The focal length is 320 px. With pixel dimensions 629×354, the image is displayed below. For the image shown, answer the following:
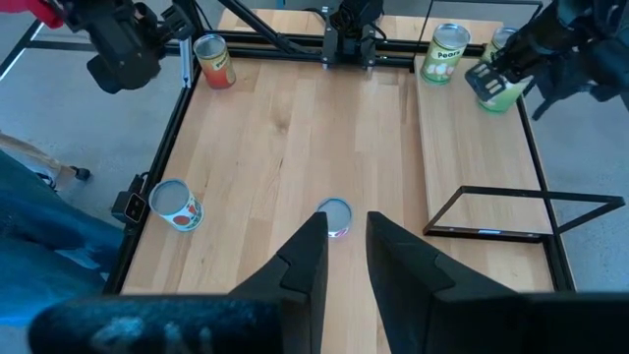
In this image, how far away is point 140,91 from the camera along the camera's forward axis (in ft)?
5.781

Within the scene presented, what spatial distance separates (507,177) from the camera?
0.566 meters

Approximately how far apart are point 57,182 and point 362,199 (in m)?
1.300

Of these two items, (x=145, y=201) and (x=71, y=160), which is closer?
(x=145, y=201)

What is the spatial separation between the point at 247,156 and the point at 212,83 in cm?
21.2

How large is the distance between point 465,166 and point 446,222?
12.1cm

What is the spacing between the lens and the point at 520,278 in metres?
0.523

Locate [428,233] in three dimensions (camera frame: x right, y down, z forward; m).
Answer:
(0.203, 0.105, 0.563)

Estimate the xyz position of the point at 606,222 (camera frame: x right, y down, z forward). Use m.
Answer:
(1.338, 0.220, 1.432)

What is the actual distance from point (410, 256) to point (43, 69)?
8.255 ft

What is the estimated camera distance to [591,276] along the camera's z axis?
4.326 feet

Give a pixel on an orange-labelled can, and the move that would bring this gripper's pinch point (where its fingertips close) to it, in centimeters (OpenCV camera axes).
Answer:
(213, 60), offset (-22.3, -26.0, 56.0)

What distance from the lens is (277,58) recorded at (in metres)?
0.788

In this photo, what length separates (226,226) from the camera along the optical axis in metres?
0.581

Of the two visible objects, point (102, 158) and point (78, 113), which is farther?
point (78, 113)

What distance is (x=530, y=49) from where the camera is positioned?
432 millimetres

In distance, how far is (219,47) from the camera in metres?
0.669

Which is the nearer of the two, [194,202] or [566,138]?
[194,202]
